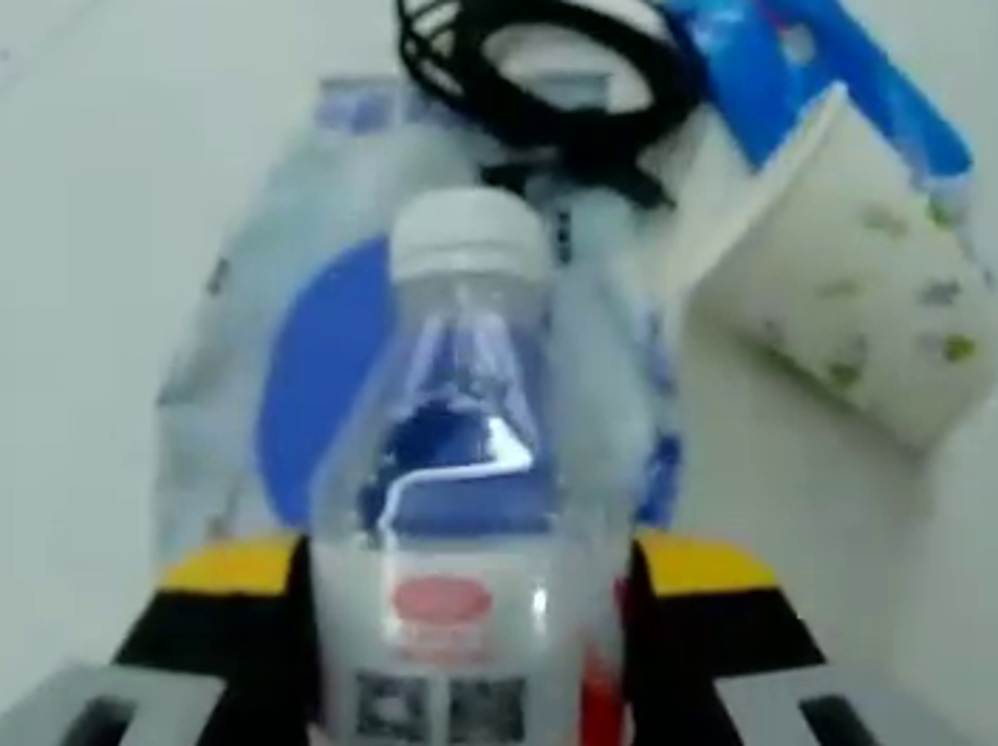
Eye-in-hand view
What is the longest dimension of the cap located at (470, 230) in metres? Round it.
0.03 meters
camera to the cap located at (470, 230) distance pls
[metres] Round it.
0.11 meters
